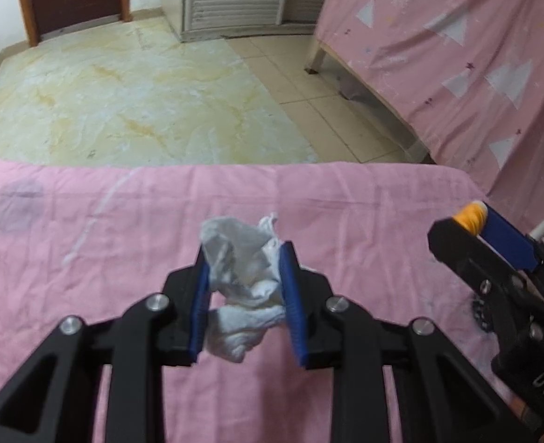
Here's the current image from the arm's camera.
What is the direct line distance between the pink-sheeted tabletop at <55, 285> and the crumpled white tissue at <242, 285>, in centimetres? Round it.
Estimated: 13 centimetres.
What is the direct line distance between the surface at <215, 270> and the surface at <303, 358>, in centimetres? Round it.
Estimated: 5 centimetres.
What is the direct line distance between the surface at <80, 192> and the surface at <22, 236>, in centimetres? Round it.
Estimated: 6 centimetres.
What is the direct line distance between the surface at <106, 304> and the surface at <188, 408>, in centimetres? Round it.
Estimated: 8 centimetres.
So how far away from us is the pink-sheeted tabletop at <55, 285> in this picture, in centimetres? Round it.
It's 15 centimetres away.
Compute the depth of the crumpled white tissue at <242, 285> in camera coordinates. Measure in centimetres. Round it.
11 centimetres or so.
